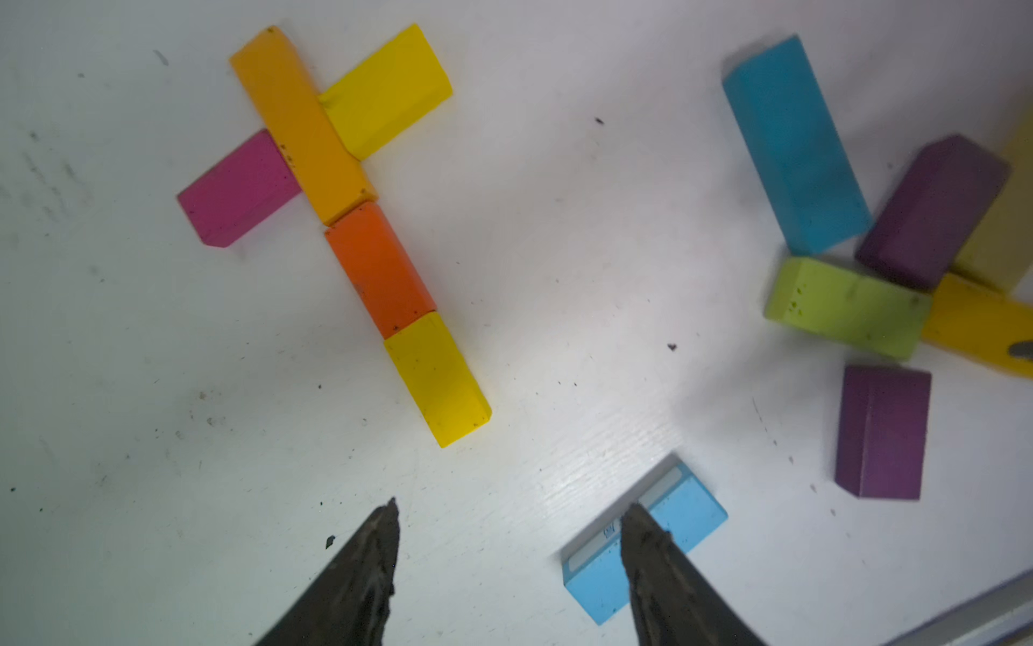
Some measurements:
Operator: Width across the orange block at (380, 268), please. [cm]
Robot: Approximately 3.1 centimetres.
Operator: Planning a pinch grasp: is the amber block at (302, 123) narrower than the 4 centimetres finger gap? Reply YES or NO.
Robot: YES.
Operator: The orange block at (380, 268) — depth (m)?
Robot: Approximately 0.184 metres.
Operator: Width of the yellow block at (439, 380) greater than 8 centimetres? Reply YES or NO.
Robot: NO.
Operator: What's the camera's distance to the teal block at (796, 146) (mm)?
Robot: Approximately 168 millimetres.
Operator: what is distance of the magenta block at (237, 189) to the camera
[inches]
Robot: Approximately 7.3 inches.
